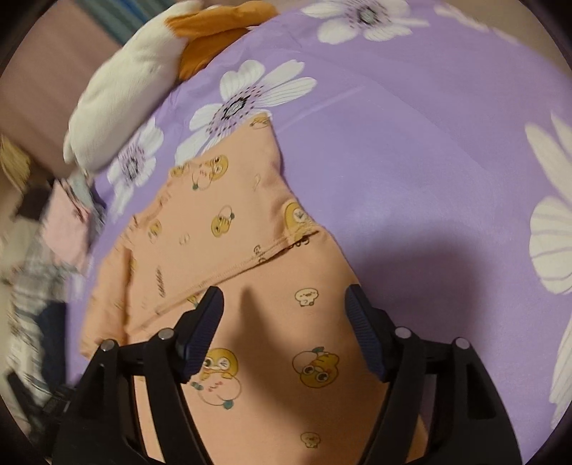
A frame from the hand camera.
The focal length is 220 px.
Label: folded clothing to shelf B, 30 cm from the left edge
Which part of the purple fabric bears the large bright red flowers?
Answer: The large flowers on the purple fabric are white, not red.
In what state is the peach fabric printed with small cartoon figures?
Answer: Partly folded over
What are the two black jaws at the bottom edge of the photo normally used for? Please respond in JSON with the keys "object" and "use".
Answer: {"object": "gripper jaws", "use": "grasping and holding objects"}
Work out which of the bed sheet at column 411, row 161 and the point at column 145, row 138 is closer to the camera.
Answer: bed sheet at column 411, row 161
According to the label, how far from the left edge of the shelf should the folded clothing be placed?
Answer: The folded clothing should be placed 30 cm from the left edge.
